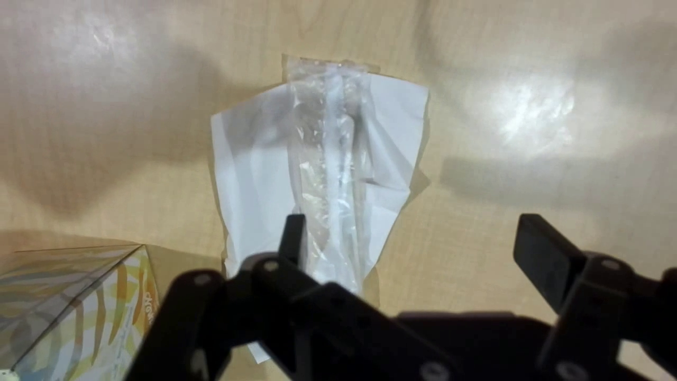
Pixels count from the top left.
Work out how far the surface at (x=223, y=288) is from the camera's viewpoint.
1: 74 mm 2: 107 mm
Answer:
2
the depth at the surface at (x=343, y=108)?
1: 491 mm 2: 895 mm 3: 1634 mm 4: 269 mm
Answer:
4
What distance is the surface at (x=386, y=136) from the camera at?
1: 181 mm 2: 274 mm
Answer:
2
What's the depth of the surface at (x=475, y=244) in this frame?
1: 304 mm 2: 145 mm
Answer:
1
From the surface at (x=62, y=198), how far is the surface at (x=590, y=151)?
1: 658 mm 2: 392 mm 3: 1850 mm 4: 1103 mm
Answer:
2
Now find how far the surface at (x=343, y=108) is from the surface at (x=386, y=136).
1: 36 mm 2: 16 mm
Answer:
1
